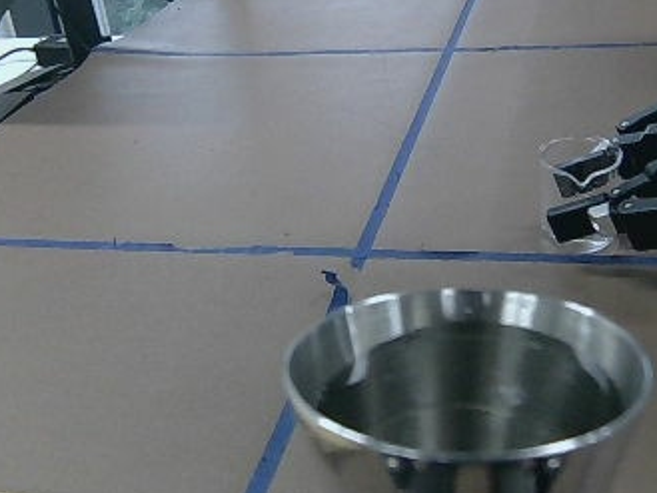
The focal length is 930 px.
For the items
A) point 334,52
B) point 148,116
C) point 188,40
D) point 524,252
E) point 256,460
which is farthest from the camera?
point 188,40

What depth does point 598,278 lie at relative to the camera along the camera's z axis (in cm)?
54.0

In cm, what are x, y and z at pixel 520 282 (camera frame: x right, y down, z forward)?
(11.4, 2.1, 54.8)

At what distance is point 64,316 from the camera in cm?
58.1

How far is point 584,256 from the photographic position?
22.15 inches

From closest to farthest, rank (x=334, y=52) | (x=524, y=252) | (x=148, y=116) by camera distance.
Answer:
(x=524, y=252)
(x=148, y=116)
(x=334, y=52)

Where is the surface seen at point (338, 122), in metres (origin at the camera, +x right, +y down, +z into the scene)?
(0.009, -0.107, 0.795)

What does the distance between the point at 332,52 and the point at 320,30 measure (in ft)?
0.261

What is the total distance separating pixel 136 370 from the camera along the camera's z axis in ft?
1.715

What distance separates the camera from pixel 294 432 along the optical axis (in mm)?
461

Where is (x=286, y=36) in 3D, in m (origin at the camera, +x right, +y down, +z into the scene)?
(-0.047, -0.235, 1.034)

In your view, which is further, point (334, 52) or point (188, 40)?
point (188, 40)

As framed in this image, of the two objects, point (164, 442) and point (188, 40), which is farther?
point (188, 40)

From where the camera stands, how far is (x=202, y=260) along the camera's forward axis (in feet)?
2.030

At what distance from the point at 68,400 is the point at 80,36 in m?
0.719

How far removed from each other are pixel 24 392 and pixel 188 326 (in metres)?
0.094

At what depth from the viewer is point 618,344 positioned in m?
0.240

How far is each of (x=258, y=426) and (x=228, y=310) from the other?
4.29 inches

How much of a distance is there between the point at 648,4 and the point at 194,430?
75.3 cm

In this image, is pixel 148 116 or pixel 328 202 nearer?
pixel 328 202

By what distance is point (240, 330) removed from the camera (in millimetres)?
544

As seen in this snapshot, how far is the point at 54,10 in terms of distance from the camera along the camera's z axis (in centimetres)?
112.0

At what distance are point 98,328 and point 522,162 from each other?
32.6 centimetres
